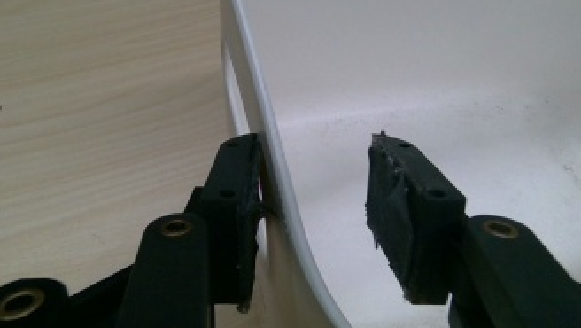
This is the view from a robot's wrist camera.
(1) Say which is more distant from the camera: pixel <163, 22> or pixel <149, 179>.
Solution: Pixel <163, 22>
(2) i need the depth for pixel <429, 71>
Solution: 26.4 cm
(3) Estimate the distance between the camera and pixel <576, 167>.
Solution: 25.7 cm
(4) Which of pixel <420, 321> and pixel <325, 128> is at the front, depth-wise?
Solution: Pixel <420, 321>
(5) depth of pixel <472, 174>
Solution: 24.9 cm
(6) Estimate how far pixel <149, 179> lies from pixel <163, 22> in the physical scene.
Solution: 14.9 cm
